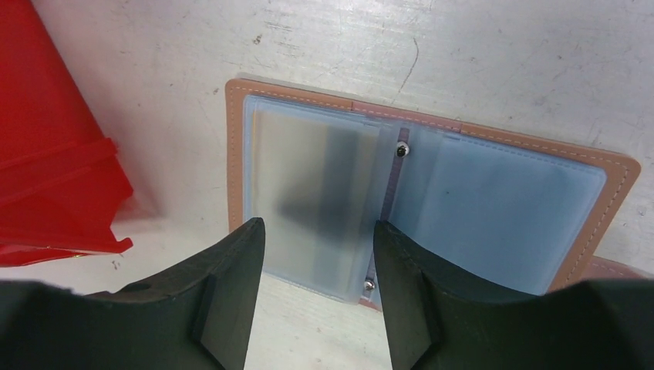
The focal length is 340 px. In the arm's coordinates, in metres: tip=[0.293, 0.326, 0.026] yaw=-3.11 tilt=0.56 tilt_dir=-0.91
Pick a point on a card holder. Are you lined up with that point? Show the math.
Card holder: pixel (503, 198)
Spot straight below the gripper: (326, 213)
Offset right in the picture ≈ 0.073 m
Offset up in the picture ≈ 0.021 m
Picture right, in the arm's axes = (cos(yaw), sin(yaw)) = (cos(-3.11), sin(-3.11)) = (-1.000, -0.032)
Picture up, in the arm's axes = (-sin(yaw), cos(yaw)) = (0.032, -1.000)
Move = offset right · picture right + offset up · picture up = 0.073 · (-1.000, -0.032) + 0.021 · (0.032, -1.000) = (-0.072, -0.023) m
New position = tip + move = (0.293, 0.326) + (-0.072, -0.023) = (0.221, 0.303) m
Distance to move = √((-0.072)² + (-0.023)²) = 0.076 m
Lined up (within 0.02 m)? 0.076 ≥ 0.02, so no
